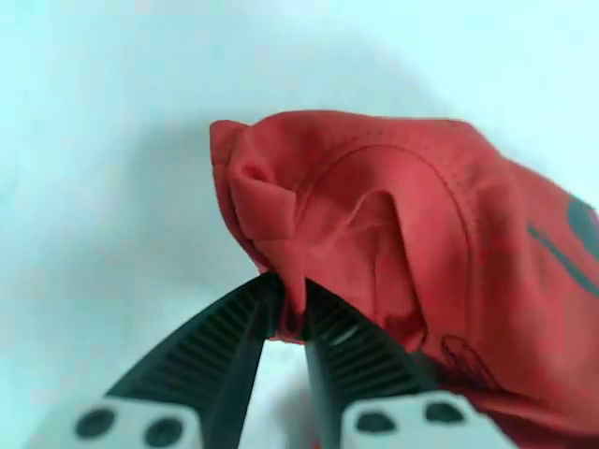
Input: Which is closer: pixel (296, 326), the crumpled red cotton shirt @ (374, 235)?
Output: pixel (296, 326)
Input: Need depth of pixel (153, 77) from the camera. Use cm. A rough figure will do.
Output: 17 cm
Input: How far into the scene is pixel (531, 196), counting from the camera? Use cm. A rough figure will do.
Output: 17 cm
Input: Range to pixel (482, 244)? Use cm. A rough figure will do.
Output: 16 cm
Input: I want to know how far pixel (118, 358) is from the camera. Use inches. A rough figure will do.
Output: 7 in
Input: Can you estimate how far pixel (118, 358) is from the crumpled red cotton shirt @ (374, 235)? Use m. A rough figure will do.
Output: 0.12 m
